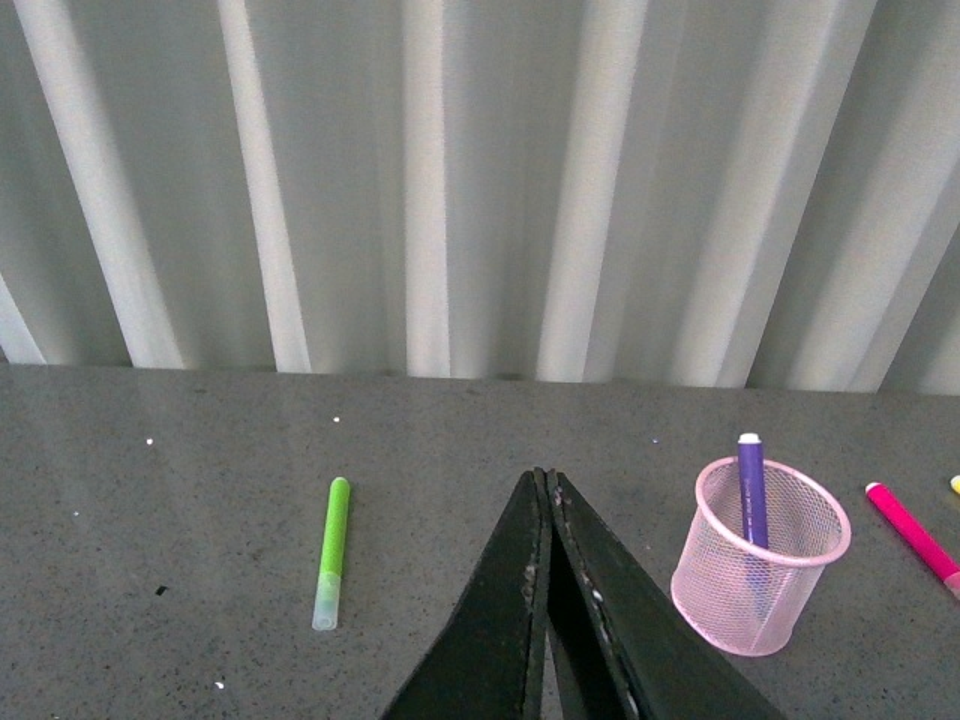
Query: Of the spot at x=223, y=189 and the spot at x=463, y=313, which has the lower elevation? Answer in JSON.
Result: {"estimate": "spot at x=463, y=313"}
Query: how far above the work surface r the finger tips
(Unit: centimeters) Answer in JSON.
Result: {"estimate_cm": 27.6}
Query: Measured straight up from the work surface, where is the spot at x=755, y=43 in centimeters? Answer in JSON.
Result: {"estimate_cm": 34.0}
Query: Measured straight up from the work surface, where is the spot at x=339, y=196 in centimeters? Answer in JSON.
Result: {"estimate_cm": 19.1}
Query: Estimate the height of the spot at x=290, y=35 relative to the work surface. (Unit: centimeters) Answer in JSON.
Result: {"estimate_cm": 32.8}
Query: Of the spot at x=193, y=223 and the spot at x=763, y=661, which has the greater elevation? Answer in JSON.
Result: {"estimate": "spot at x=193, y=223"}
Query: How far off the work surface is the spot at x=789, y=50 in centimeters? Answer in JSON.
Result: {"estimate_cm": 33.6}
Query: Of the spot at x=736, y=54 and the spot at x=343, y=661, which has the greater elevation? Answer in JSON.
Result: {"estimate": "spot at x=736, y=54"}
